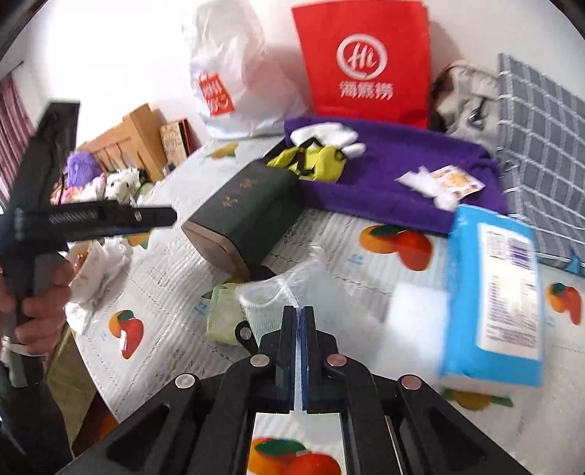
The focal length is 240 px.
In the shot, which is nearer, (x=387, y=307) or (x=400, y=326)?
(x=400, y=326)

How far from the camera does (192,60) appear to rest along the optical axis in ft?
1.125

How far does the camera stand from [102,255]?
0.288 m

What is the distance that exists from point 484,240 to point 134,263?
43.1 centimetres

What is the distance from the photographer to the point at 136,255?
0.318m

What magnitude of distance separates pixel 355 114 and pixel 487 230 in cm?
33.5

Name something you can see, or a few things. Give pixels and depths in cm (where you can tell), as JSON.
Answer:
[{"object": "blue tissue pack", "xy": [494, 299], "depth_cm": 12.0}, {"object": "filmy clear plastic bag", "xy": [281, 286]}]

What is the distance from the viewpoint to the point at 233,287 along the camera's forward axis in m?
0.214

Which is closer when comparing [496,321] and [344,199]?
[496,321]

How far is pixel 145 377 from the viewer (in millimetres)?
186

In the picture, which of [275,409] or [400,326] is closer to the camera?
[275,409]

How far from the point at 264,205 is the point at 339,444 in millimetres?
223

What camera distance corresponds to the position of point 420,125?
350mm

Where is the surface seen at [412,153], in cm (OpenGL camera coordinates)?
(19.4, 13.9, -33.7)

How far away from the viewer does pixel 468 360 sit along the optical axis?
0.102 meters

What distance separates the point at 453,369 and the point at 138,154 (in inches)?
49.07

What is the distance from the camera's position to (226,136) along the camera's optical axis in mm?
502

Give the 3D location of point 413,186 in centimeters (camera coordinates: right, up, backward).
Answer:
(15.7, 6.9, -27.8)
